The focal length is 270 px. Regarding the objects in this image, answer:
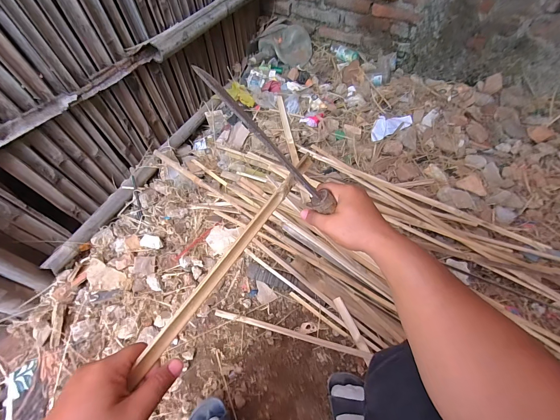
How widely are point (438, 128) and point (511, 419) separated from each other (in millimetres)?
1045

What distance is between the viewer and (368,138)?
41.44 inches

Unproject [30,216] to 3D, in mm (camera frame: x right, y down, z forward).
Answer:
(-634, 15, 687)

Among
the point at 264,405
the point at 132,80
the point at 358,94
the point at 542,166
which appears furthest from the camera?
the point at 358,94

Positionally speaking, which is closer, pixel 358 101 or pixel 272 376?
pixel 272 376

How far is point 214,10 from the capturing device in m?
0.95

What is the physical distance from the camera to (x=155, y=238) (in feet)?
2.63

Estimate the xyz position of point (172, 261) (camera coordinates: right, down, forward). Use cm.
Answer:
(-31.4, 15.2, 79.2)

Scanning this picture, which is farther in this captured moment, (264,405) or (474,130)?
(474,130)

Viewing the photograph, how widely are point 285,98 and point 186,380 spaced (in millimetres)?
1042

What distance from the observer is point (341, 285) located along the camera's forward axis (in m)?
0.73

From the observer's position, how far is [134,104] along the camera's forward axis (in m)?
0.85

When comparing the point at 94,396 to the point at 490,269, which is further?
the point at 490,269

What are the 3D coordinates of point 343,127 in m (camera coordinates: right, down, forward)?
(0.244, -0.318, 1.040)

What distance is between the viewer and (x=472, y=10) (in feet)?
3.36

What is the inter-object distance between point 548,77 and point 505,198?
2.284 ft

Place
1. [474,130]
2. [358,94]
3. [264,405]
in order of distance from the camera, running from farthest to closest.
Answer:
[358,94] → [474,130] → [264,405]

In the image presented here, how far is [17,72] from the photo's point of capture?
0.58 metres

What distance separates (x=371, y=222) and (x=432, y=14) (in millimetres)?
1187

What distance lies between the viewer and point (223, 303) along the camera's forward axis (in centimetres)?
76.6

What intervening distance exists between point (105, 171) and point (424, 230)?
993 mm

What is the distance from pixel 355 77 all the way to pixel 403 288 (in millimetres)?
1161

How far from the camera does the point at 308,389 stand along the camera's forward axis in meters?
0.66
